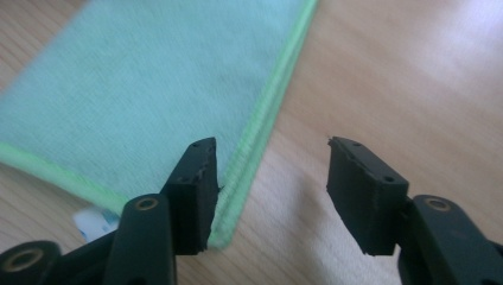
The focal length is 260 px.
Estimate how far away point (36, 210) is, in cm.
11.3
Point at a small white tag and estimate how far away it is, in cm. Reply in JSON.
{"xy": [96, 222], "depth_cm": 11.1}
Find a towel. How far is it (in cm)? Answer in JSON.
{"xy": [161, 74], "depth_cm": 14.5}
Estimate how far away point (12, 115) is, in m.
0.131
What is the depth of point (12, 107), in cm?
13.3
